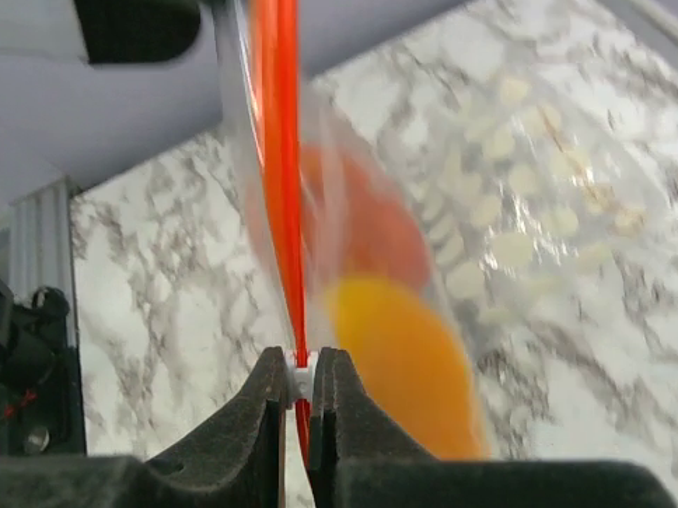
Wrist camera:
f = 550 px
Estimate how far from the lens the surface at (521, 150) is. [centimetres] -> 44.5 cm.
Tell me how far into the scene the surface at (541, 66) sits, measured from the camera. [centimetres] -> 62.8 cm.
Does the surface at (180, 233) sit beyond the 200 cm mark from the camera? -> No.
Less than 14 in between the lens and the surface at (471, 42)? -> No.
